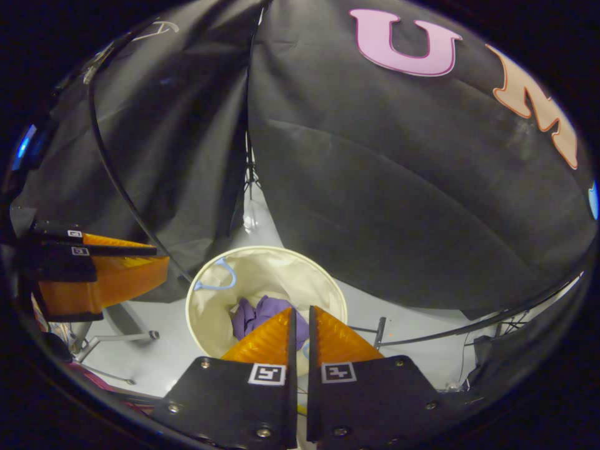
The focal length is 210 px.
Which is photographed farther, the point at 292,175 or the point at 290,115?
the point at 292,175

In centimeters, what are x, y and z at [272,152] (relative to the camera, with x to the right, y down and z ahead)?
(-10.3, -31.0, 70.5)

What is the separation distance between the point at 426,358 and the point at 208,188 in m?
1.353

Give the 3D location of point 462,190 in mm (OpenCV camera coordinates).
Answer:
(434, -110, 395)

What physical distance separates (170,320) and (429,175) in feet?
3.743

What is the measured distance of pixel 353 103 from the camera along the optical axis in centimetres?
44.3

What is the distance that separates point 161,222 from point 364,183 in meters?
0.789

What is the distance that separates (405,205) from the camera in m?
0.540

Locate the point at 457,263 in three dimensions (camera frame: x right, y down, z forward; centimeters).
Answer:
(54.2, 14.6, 51.7)

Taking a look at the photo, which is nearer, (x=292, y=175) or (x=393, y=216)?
(x=393, y=216)

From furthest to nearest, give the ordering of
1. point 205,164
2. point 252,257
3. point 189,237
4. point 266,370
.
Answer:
point 189,237, point 205,164, point 252,257, point 266,370

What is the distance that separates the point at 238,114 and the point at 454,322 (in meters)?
1.600

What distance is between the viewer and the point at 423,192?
0.481 metres

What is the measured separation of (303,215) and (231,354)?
746 mm

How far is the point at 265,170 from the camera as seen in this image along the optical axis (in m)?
0.780

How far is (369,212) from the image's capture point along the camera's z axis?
2.072 ft

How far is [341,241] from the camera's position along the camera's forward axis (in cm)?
78.5

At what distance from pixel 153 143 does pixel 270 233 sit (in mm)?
773

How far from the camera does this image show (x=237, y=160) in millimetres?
735

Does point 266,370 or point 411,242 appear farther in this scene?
point 411,242

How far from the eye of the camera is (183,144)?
0.561m

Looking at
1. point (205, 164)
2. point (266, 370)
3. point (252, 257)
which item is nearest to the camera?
point (266, 370)

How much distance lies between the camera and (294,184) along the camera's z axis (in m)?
0.746
